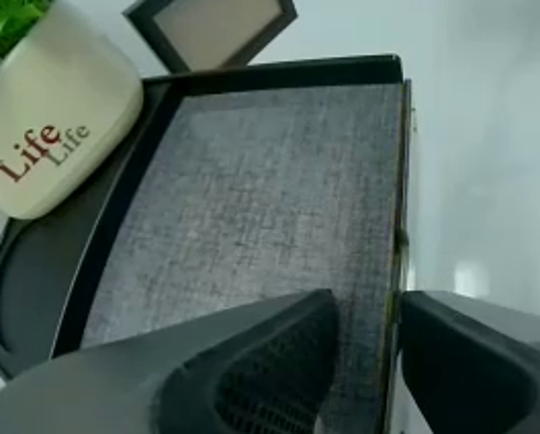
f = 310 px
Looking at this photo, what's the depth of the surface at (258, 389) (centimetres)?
8.0
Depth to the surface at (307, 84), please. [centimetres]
15.9
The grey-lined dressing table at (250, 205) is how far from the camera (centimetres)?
14.7
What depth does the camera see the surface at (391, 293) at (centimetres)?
10.8
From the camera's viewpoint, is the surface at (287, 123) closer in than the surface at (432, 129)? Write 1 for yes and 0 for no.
1
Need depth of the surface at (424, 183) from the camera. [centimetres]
17.6
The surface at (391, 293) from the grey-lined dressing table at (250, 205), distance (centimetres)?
7.3
